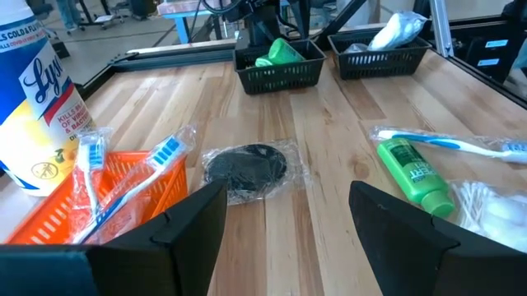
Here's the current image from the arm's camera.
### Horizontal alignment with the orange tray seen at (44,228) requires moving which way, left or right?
Left, judging by the image.

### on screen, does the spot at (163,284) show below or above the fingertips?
In the image, the spot at (163,284) is below the fingertips.

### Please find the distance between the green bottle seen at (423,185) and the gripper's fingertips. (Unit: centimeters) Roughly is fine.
Around 20 cm to the green bottle seen at (423,185).

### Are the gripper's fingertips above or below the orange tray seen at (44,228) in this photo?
The gripper's fingertips appear above the orange tray seen at (44,228) in the photo.

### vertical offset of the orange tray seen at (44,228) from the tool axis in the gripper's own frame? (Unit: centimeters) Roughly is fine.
The TCP, moving up or down in gripper coordinates to center on the orange tray seen at (44,228), needs to go 9 cm down.

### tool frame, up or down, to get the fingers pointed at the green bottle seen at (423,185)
In the end effector's frame, pointing straight at the green bottle seen at (423,185) requires the gripper to move down.

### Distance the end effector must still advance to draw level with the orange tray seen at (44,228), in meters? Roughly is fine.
0.09 m forward.

